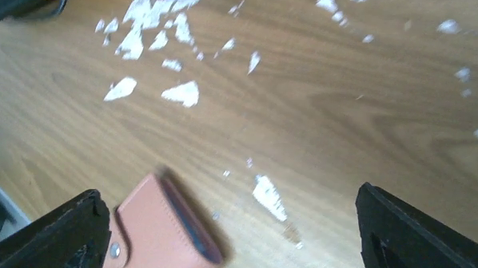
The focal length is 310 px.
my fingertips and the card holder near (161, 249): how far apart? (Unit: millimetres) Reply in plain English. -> The card holder near (161, 249) sits 129 millimetres from the gripper's fingertips.
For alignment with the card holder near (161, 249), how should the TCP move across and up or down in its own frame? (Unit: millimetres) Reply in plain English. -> The sideways and vertical offset from the gripper's axis to the card holder near (161, 249) is 45 millimetres left and 102 millimetres down.
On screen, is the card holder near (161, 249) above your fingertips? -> No.
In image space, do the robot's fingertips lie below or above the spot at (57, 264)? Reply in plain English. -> In the picture, the robot's fingertips are above the spot at (57, 264).
